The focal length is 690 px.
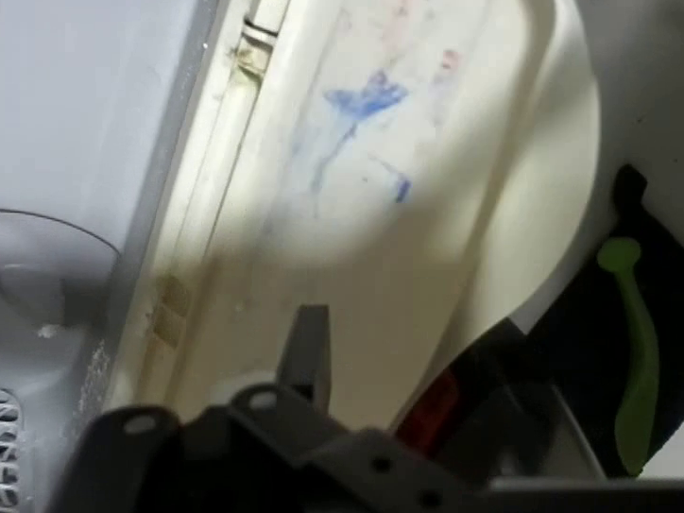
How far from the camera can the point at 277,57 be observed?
8.55 inches

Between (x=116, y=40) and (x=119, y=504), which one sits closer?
(x=119, y=504)

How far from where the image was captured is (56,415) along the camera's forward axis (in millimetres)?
280

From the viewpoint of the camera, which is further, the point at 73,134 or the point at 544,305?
the point at 544,305

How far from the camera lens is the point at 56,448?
0.278m

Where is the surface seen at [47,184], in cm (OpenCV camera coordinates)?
(-10.1, -2.5, 24.6)

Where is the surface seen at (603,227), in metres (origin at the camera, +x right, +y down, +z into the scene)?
(0.125, -0.014, 0.323)

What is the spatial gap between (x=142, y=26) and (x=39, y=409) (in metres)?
0.152

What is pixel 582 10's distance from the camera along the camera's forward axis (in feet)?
0.882

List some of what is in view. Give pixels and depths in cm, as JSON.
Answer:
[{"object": "open grey tray", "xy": [62, 109], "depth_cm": 23.7}]

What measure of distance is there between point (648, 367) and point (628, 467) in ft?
0.187

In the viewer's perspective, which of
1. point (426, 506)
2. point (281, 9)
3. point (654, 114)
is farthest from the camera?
point (654, 114)

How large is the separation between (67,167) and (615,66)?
22.0 cm

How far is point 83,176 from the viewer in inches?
9.77

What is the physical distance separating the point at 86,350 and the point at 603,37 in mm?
242

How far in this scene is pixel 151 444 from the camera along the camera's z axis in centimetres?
10.5

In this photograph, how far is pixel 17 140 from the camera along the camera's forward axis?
9.32 inches

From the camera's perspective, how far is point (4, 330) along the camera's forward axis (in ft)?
0.869
